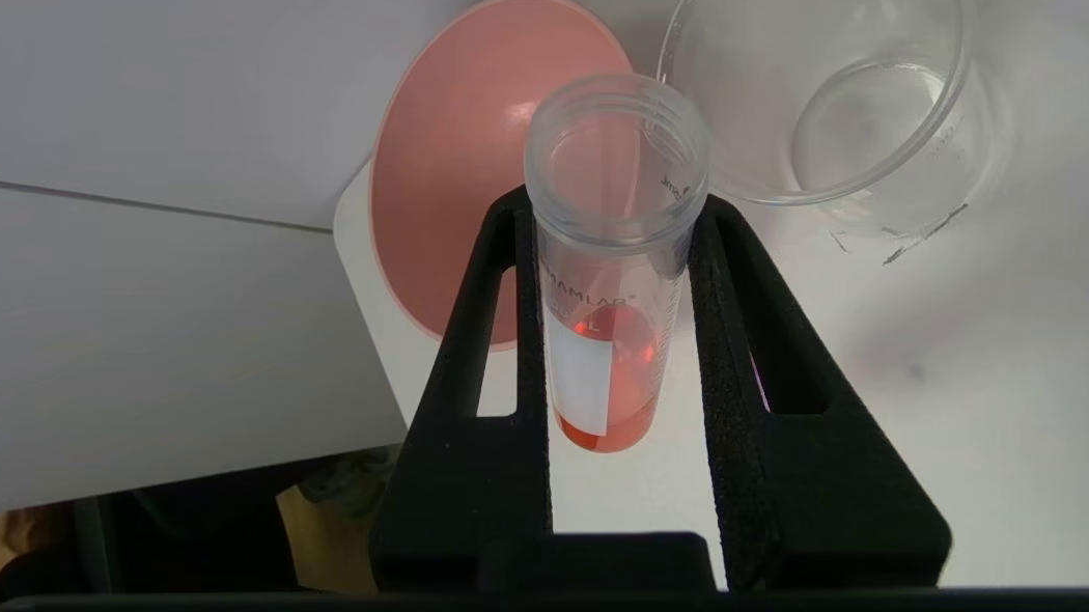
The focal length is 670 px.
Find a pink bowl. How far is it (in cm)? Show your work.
Location: (527, 43)
Edge pixels: (380, 264), (567, 1)
Apparent size = sqrt((567 - 380)^2 + (264 - 1)^2) = 323 px
Real size ≈ 14.4 cm
Depth = focal length * real size / apparent size = 670 * 14.4 / 323 = 29.9 cm
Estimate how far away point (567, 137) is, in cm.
11.6
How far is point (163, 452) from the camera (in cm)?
62.2
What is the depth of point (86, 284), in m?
0.405
